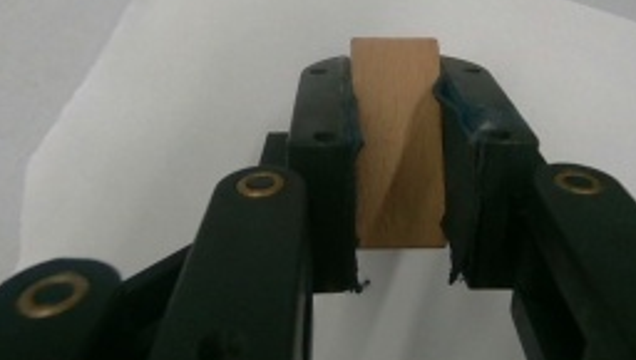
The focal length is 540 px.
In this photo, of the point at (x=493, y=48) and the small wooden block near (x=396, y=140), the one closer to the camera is the small wooden block near (x=396, y=140).
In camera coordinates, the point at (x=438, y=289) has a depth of 12.2 centimetres.
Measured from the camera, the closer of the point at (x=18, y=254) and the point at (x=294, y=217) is the point at (x=294, y=217).
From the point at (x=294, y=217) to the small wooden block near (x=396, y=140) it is 3.4 centimetres.
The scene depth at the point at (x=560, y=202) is 7.1 centimetres.
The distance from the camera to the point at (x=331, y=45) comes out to 13.2 centimetres.
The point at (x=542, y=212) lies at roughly 7.2 centimetres from the camera.
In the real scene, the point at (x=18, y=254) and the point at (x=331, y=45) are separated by 8.8 centimetres, point to point.
